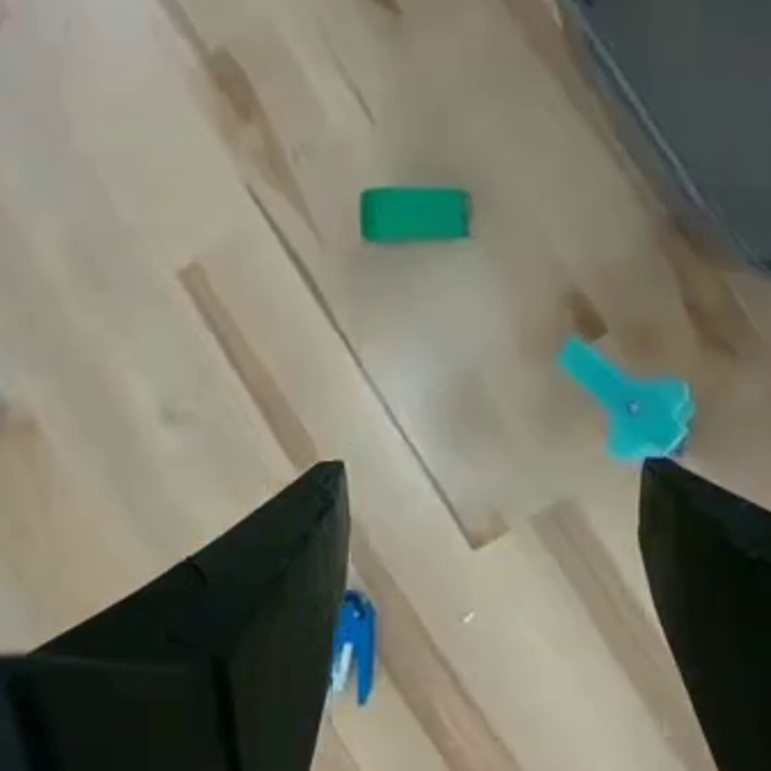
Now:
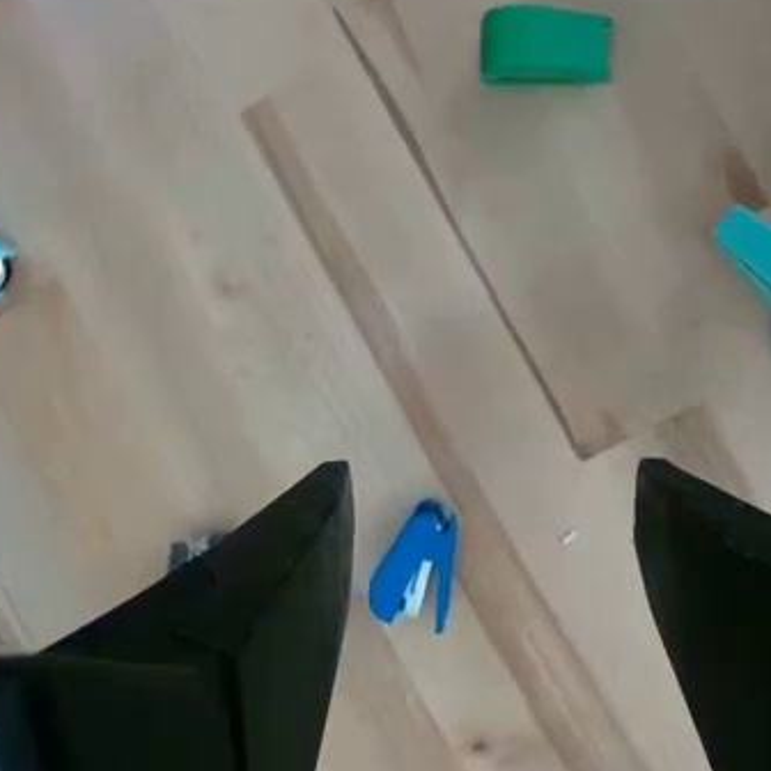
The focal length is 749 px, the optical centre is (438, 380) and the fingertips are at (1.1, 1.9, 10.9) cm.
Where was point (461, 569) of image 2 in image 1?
[380, 648]
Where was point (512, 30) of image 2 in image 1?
[387, 207]
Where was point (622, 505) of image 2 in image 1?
[511, 587]
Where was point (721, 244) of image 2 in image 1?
[562, 369]
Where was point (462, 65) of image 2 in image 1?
[350, 228]
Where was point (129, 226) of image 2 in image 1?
[89, 369]
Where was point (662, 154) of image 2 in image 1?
[518, 293]
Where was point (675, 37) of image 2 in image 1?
[522, 200]
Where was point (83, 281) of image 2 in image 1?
[53, 418]
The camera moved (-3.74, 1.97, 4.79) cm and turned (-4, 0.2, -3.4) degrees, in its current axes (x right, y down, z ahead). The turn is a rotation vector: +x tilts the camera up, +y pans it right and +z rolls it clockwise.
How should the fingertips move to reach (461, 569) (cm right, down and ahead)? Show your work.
Match in image 1: (380, 648)
Lens distortion: small
Without the rotation = (380, 648) rotated by (4, -0.2, 3.4) degrees = (365, 587)
Shift in x = 365 − 461 = -96 px
Pixels from centre = 365 − 438 = -73 px
Depth = (focal length × move right − pixels from centre × move ahead) / shift = (749 × (-3.74) − (-73) × 4.79) / (-96) = (-2801.26 − (-349.67)) / (-96) = -2451.59 / (-96) = 25.5 cm
Right of the camera = (x − centre x) × depth / focal length = (461 − 438) × 25.5 / 749 = 0.8 cm
Down from the camera = (y − centre y) × depth / focal length = (569 − 380) × 25.5 / 749 = 6.4 cm
Offset = (right, down, depth) − fingertips = (0.8, 6.4, 25.5) − (1.1, 1.9, 10.9) = (-0.3, 4.5, 14.6) cm
Between the fingers? no
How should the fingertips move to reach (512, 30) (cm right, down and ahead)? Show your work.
Match in image 1: (387, 207)
Lens distortion: small
Without the rotation = (387, 207) rotated by (4, -0.2, 3.4) degrees = (395, 148)
Shift in y = 148 − 30 = 118 px
Pixels from centre = 148 − 380 = -232 px
Depth = (focal length × move down − pixels from centre × move ahead) / shift = (749 × 1.97 − (-232) × 4.79) / 118 = (1475.53 − (-1111.28)) / 118 = 2586.81 / 118 = 21.9 cm
Right of the camera = (x − centre x) × depth / focal length = (512 − 438) × 21.9 / 749 = 2.2 cm
Down from the camera = (y − centre y) × depth / focal length = (30 − 380) × 21.9 / 749 = -10.2 cm
Offset = (right, down, depth) − fingertips = (2.2, -10.2, 21.9) − (1.1, 1.9, 10.9) = (1.1, -12.1, 11.0) cm
Between the fingers? no
